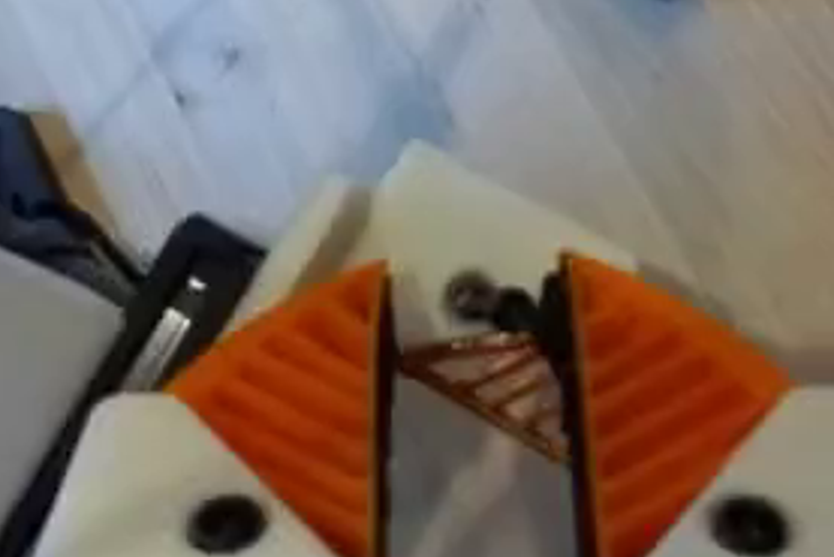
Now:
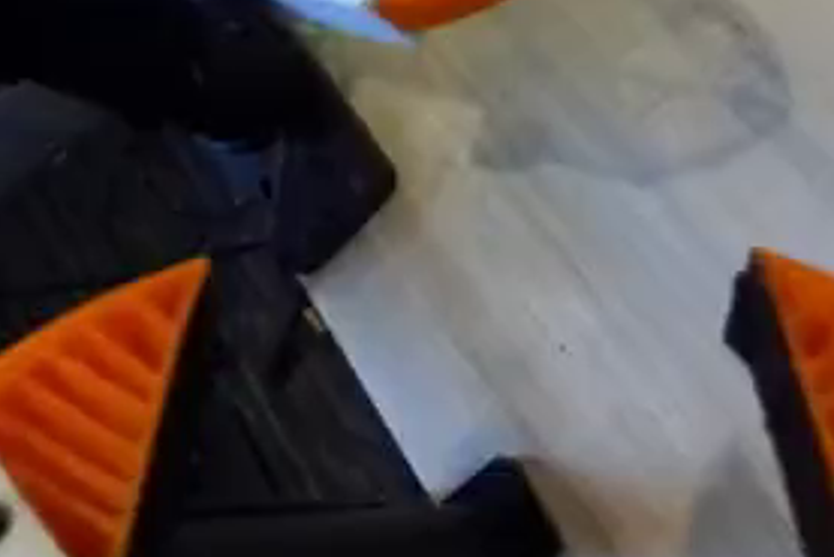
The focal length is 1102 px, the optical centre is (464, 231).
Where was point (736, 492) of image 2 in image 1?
out of view
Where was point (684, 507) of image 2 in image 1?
out of view
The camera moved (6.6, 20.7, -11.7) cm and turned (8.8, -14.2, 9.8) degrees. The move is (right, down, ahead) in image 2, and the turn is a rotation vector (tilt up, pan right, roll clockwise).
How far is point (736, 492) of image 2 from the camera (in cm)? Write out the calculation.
In image 1: out of view, so can't triangulate
Estimated depth: about 39.9 cm
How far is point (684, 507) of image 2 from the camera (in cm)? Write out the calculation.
In image 1: out of view, so can't triangulate
Estimated depth: about 40.7 cm
